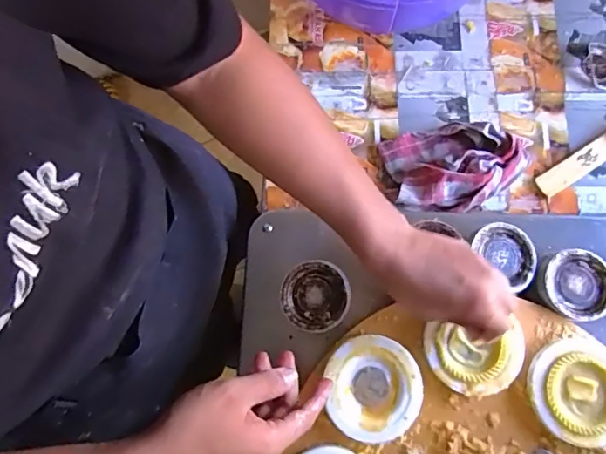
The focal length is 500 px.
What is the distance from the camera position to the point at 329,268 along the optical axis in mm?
561

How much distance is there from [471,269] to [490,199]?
27.6 centimetres

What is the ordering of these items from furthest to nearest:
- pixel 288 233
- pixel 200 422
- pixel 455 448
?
1. pixel 288 233
2. pixel 455 448
3. pixel 200 422

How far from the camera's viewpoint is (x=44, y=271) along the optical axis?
0.916 ft

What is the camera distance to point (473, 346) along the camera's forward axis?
1.721 ft

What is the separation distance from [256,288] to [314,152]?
269 mm

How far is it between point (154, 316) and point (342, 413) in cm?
21.4

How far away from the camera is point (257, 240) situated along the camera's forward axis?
63.2 cm

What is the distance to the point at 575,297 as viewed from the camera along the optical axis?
0.536m

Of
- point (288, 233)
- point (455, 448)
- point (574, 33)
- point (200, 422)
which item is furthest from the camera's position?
point (574, 33)

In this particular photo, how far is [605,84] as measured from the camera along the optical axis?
0.683m

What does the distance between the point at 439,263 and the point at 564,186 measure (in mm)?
343

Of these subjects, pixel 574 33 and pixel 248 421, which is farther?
pixel 574 33

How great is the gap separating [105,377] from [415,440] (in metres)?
0.306

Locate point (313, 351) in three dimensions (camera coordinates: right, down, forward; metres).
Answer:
(0.014, 0.143, 0.604)

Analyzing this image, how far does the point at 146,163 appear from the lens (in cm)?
39.9

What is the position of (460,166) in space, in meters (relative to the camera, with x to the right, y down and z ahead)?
(0.212, -0.083, 0.650)

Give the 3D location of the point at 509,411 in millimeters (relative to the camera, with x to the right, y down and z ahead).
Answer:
(214, 187, 526)

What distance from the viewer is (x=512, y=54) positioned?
70.7 centimetres

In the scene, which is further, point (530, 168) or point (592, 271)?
point (530, 168)

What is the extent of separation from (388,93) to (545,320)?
1.213ft

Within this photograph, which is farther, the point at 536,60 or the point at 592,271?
the point at 536,60

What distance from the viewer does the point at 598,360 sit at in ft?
1.653
